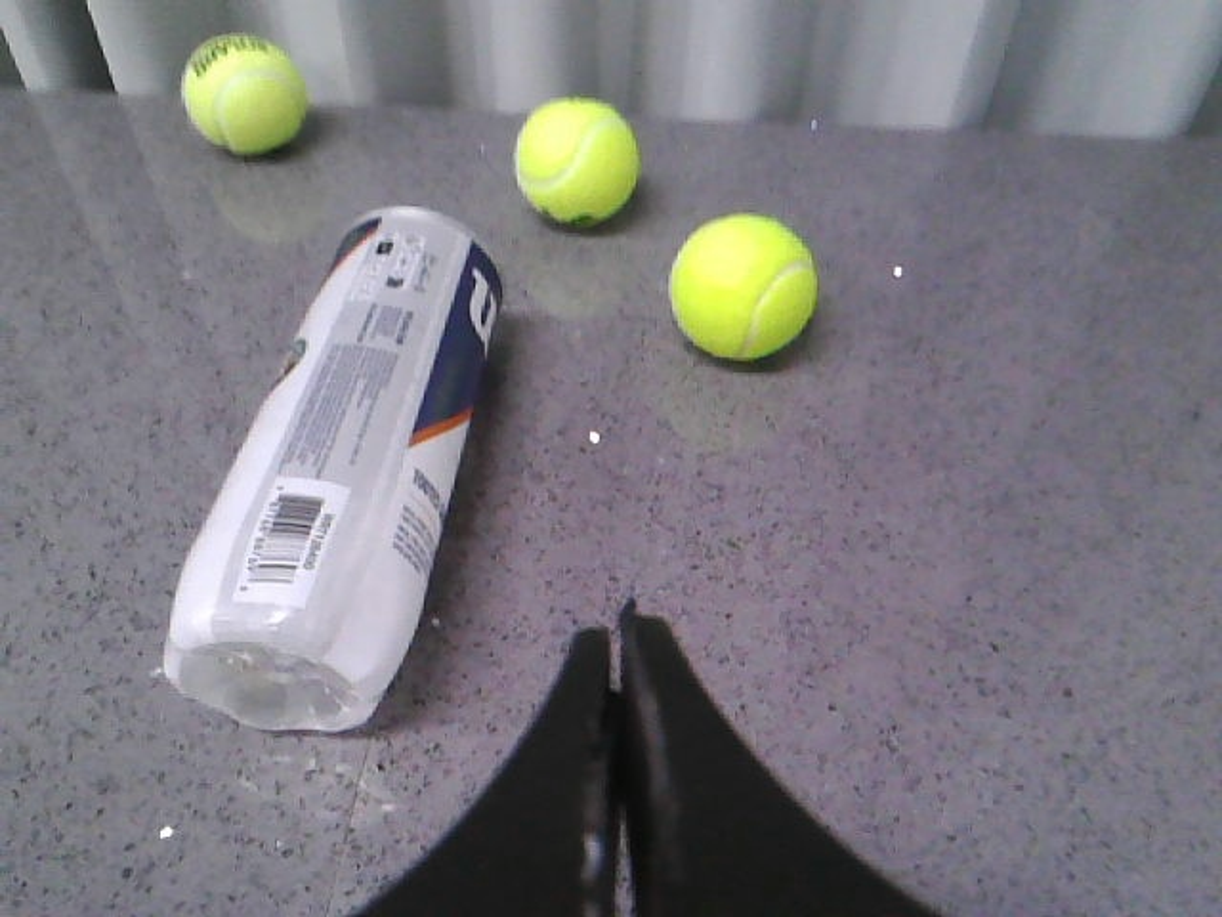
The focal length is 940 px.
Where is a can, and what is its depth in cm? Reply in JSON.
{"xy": [298, 600], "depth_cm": 27.2}
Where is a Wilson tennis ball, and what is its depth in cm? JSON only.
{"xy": [243, 90], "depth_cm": 52.4}
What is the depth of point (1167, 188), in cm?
56.9
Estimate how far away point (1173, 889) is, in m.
0.281
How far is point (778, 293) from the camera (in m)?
0.408
